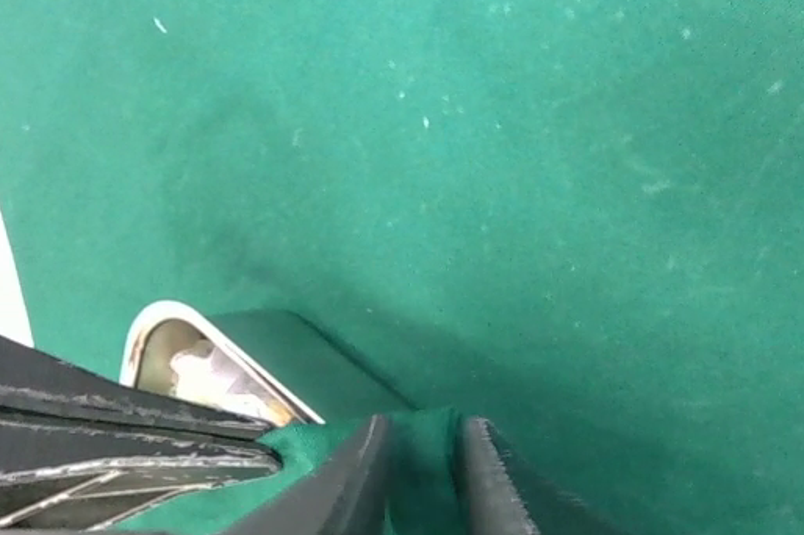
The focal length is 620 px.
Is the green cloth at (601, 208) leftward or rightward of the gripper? Pretty sure it's right.
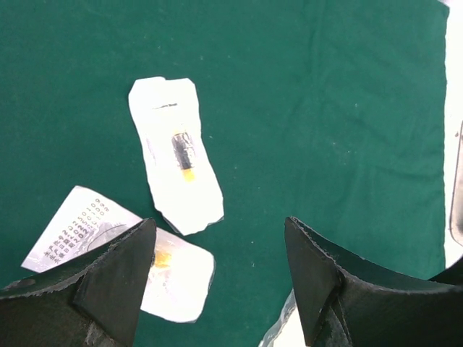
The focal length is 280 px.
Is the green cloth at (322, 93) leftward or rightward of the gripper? Pretty sure it's right.
